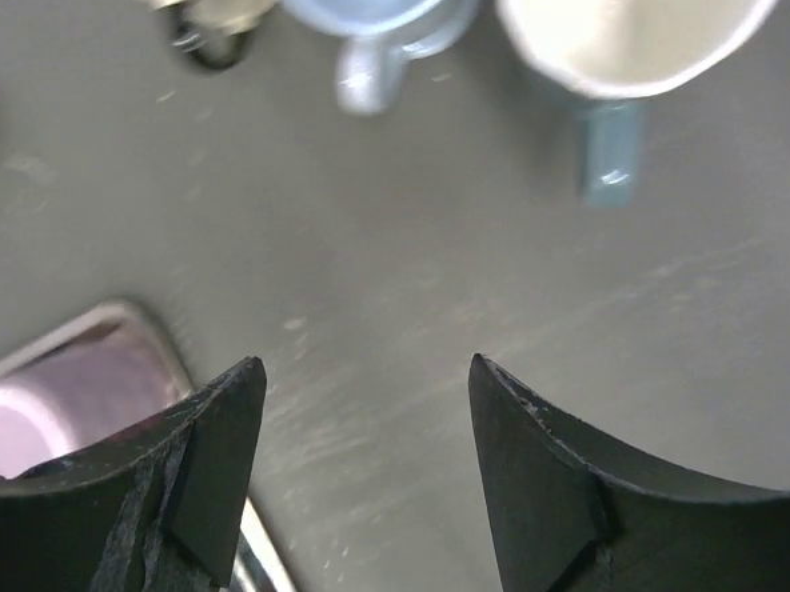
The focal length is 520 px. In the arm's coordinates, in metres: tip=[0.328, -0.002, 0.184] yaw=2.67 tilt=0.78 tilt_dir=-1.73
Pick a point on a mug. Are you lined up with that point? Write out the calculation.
Mug: at (618, 39)
Going straight down, the gripper lands at: (452, 293)
Gap right in the image ≈ 0.068 m
Gap up in the image ≈ 0.101 m
Image right, in the arm's axes = (cos(yaw), sin(yaw)) = (cos(2.67), sin(2.67)) = (-0.891, 0.454)
Image up, in the arm's axes = (-sin(yaw), cos(yaw)) = (-0.454, -0.891)
Move = gap right * image right + gap up * image up = 0.068 * (-0.891, 0.454) + 0.101 * (-0.454, -0.891) = (-0.106, -0.059) m
New position = tip + move = (0.328, -0.002) + (-0.106, -0.059) = (0.222, -0.061) m
Length of the move = sqrt((-0.106)^2 + (-0.059)^2) = 0.121 m
Lined up (within 0.02 m)? 0.121 >= 0.02, so no
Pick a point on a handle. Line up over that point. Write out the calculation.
Handle: at (610, 120)
Going straight down, the gripper lands at: (452, 293)
Gap right in the image ≈ 0.081 m
Gap up in the image ≈ 0.095 m
Image right, in the arm's axes = (cos(yaw), sin(yaw)) = (cos(2.67), sin(2.67)) = (-0.891, 0.454)
Image up, in the arm's axes = (-sin(yaw), cos(yaw)) = (-0.454, -0.891)
Move = gap right * image right + gap up * image up = 0.081 * (-0.891, 0.454) + 0.095 * (-0.454, -0.891) = (-0.115, -0.048) m
New position = tip + move = (0.328, -0.002) + (-0.115, -0.048) = (0.213, -0.050) m
Length of the move = sqrt((-0.115)^2 + (-0.048)^2) = 0.125 m
Already lined up (within 0.02 m)? 0.125 >= 0.02, so no
